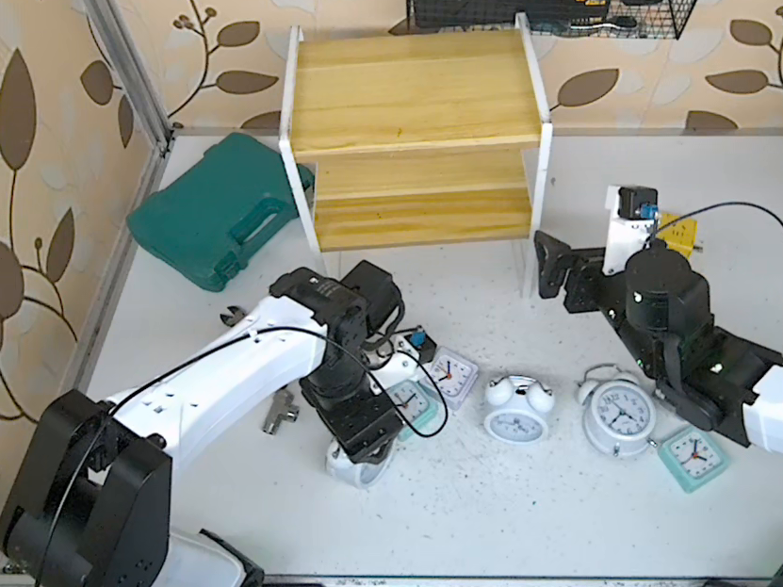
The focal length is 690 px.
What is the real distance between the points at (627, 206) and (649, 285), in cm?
10.7
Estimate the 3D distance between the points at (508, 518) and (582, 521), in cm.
8.9
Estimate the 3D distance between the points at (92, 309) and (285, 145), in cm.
54.7
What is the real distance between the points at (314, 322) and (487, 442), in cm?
39.6
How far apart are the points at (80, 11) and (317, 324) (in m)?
0.742
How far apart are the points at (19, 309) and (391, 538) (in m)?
0.552
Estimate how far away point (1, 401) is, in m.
0.861
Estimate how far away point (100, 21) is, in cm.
105.6
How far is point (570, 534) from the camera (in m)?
0.828
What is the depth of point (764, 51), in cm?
113.3
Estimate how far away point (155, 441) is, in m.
0.446
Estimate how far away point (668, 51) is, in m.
1.137
